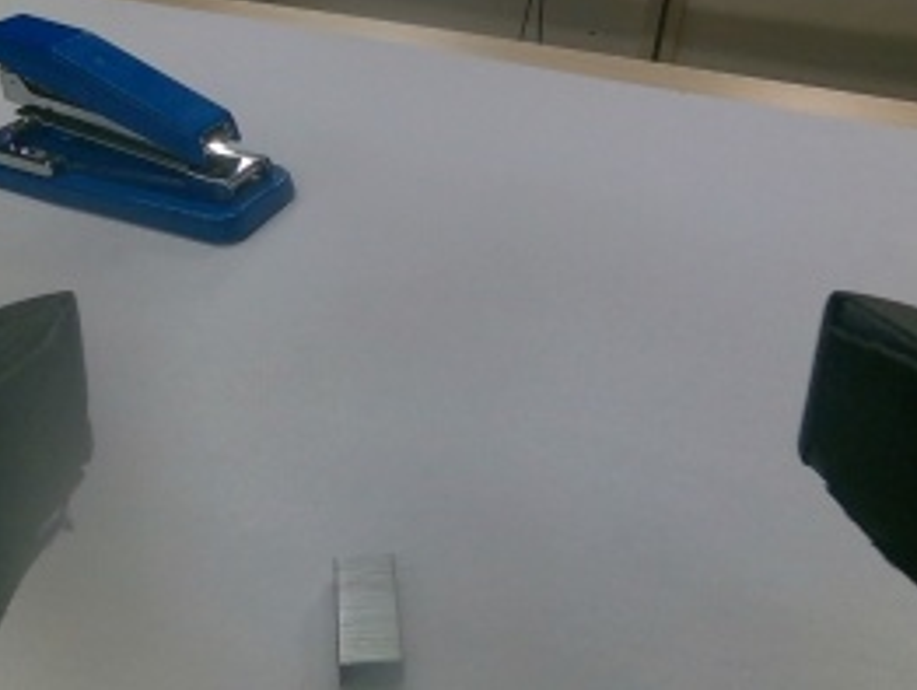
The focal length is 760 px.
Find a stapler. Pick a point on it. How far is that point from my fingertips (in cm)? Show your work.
Where the fingertips would meet: at (433, 313), depth ≈ 11.2 cm
Stapler: at (120, 148), depth ≈ 29.7 cm
Ahead = object depth - fingertip depth = 29.7 - 11.2 = 18.5 cm
Right of the fingertips ≈ -10.7 cm
Down from the fingertips ≈ -5.3 cm
Straight-line distance = √(ahead² + right² + down²) = √(18.5² + (-10.7)² + (-5.3)²) = 22.0 cm
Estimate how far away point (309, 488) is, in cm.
18.8
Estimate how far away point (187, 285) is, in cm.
25.8
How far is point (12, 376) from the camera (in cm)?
7.3
